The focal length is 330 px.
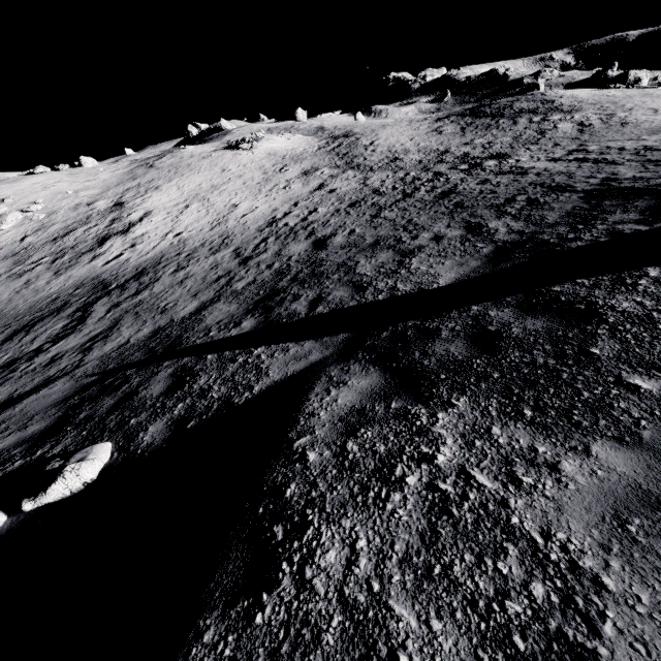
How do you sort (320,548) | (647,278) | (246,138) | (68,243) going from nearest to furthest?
(320,548) < (647,278) < (68,243) < (246,138)

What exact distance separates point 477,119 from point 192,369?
36.1 metres

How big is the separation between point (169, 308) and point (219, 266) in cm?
321

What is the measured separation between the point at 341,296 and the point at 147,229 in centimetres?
1894

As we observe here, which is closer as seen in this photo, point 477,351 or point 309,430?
point 309,430

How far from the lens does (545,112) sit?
27.0 metres

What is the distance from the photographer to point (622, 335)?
10.6ft

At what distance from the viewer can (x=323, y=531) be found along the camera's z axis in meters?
2.05

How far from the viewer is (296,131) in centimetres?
5384

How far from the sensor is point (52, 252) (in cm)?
2036

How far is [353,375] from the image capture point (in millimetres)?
4211

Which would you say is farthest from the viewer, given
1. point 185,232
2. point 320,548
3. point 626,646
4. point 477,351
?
point 185,232

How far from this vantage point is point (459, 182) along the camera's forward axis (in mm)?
15688

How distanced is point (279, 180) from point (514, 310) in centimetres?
2572

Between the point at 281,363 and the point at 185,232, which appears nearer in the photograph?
the point at 281,363

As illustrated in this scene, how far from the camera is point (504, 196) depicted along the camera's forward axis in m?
11.2

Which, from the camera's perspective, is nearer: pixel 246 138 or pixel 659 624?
pixel 659 624

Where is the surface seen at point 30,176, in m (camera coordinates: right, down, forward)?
(-31.40, -16.16, 34.59)

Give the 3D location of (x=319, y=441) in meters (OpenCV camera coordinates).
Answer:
(-0.10, 1.00, 2.98)

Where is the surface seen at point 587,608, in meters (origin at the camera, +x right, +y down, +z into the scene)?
(1.08, 1.17, 1.39)

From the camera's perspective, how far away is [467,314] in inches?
191

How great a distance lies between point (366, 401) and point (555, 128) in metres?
27.9

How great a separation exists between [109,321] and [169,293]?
6.91ft
